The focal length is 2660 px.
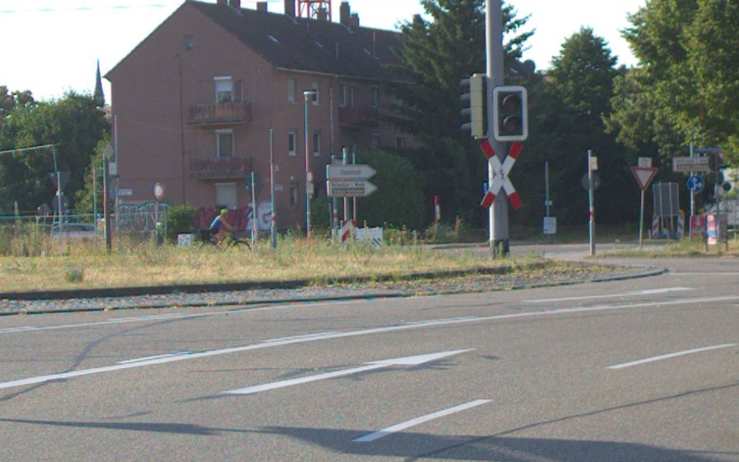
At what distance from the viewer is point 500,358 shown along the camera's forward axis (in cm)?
2342

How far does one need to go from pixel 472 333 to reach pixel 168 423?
944 centimetres

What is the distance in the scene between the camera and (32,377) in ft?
71.5

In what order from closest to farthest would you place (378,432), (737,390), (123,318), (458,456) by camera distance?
(458,456) → (378,432) → (737,390) → (123,318)

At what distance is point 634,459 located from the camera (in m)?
15.3

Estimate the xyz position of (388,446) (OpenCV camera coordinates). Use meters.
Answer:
(0.12, 1.30, 16.18)

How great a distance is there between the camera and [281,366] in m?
22.6

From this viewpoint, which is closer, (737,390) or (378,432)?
(378,432)

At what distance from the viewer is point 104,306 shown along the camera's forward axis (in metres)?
31.7

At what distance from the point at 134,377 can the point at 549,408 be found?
423 cm

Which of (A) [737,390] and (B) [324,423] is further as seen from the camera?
(A) [737,390]

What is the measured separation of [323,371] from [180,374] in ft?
4.09

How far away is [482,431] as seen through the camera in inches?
673

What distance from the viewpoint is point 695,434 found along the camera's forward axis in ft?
55.1

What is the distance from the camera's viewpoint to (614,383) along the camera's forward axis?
20.6 m

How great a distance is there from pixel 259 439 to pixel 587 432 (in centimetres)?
211

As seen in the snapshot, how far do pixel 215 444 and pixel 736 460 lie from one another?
324 centimetres

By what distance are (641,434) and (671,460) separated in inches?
62.9

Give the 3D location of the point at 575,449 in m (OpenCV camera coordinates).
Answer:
(1.22, 1.29, 15.91)

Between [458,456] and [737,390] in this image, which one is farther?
[737,390]

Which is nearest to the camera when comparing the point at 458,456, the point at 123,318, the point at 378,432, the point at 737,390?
the point at 458,456

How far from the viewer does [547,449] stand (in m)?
16.1

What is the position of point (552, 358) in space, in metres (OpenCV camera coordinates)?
(1.59, 1.10, 23.31)
